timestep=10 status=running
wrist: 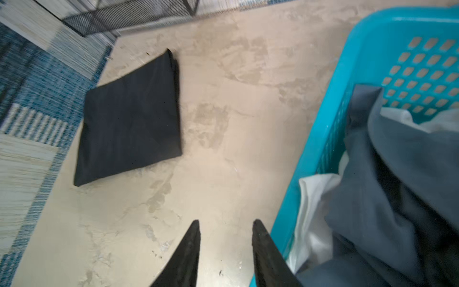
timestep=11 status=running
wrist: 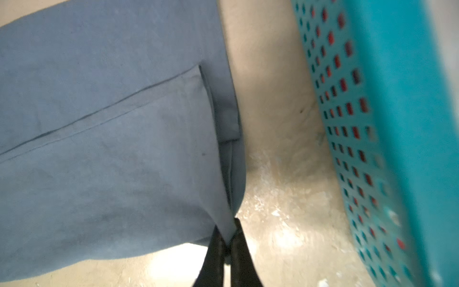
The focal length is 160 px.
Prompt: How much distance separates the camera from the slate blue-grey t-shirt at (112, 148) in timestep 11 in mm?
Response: 134

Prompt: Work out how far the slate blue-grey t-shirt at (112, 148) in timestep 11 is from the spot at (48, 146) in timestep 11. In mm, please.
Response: 60

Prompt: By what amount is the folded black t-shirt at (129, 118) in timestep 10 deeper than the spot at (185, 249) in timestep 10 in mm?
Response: 266

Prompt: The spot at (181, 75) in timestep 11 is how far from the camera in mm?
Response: 127

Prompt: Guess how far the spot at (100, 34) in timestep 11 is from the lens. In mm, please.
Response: 136

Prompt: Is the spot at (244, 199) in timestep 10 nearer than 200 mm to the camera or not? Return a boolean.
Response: False

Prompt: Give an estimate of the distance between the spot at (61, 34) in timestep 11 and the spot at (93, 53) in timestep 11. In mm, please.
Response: 37

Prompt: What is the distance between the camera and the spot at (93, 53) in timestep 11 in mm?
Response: 138

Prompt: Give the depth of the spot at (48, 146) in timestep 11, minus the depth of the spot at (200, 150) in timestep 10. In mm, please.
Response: -150

